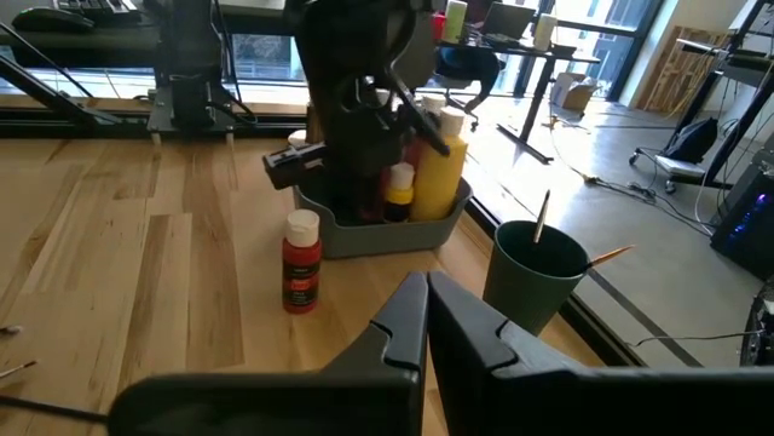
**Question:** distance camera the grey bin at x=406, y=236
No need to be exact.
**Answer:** 45 cm.

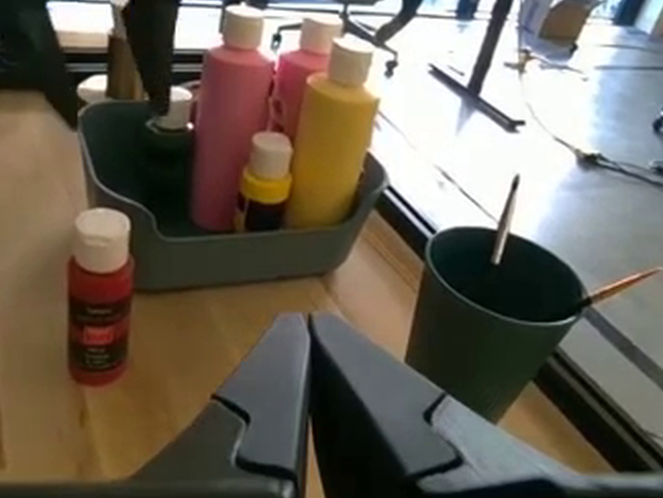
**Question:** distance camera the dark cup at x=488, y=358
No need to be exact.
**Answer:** 32 cm.

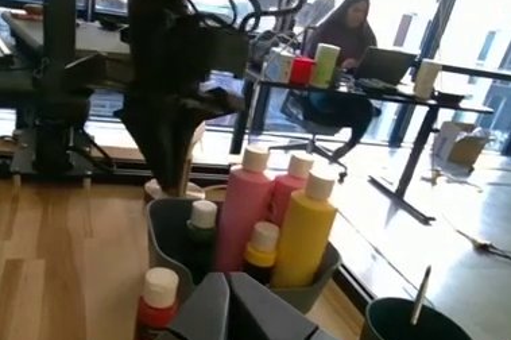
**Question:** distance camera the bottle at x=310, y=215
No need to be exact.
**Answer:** 43 cm.

